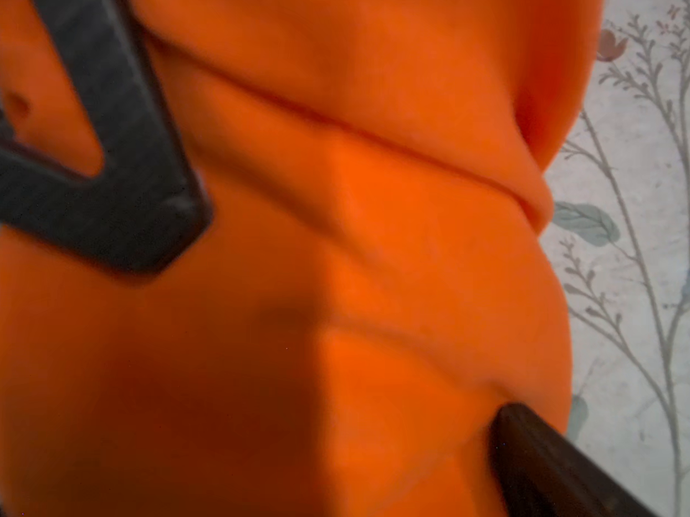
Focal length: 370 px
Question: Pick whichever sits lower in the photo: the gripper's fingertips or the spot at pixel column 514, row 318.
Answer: the gripper's fingertips

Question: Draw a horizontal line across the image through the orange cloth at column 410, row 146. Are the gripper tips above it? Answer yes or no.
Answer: no

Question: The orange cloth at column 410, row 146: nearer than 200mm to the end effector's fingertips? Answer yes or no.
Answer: yes

